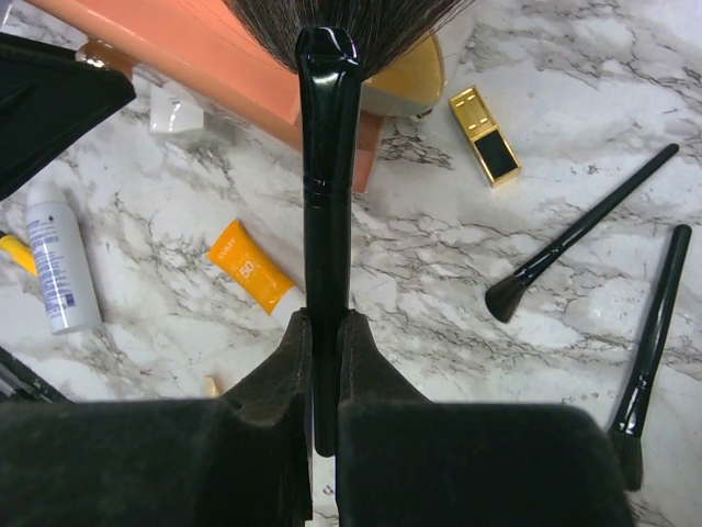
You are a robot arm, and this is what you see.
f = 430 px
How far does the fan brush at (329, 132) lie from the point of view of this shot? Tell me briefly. I'd estimate 10.9 cm.
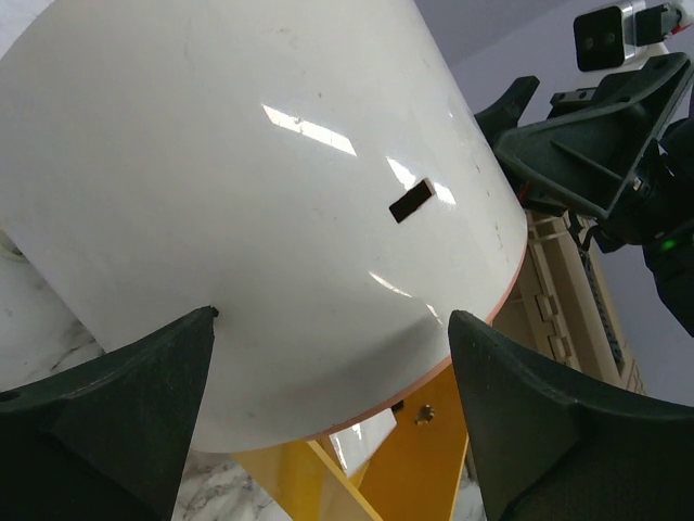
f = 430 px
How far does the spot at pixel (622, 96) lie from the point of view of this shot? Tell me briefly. I'd estimate 24.2 cm.
